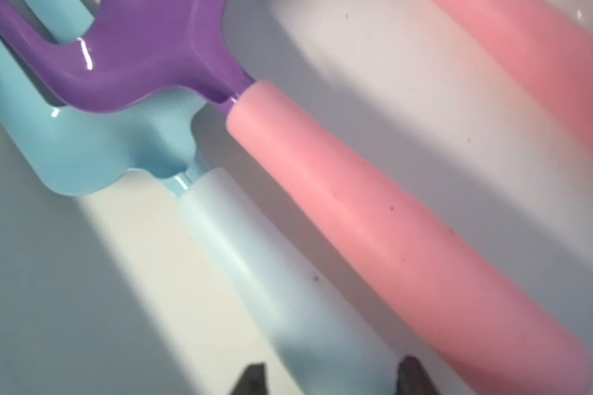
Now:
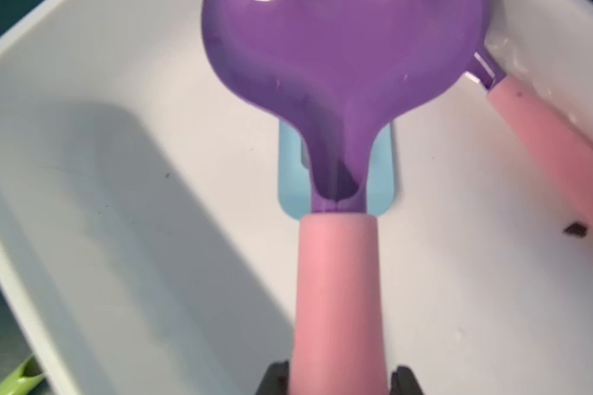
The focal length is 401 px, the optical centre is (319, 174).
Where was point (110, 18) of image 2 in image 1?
out of view
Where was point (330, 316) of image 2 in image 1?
moved
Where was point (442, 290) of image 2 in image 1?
hidden
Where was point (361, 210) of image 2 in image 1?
moved
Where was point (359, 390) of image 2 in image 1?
moved
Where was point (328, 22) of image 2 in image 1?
moved
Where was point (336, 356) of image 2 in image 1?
moved
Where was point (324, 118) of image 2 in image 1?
moved
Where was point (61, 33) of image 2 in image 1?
out of view
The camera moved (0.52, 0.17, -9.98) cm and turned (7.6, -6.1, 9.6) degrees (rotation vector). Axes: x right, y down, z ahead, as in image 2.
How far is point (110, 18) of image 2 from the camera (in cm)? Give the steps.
Same point in image 1: out of view, so can't triangulate
Depth ≈ 20.0 cm
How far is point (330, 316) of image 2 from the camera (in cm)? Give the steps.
Same point in image 1: it moved, so can't triangulate
Depth ≈ 8.2 cm
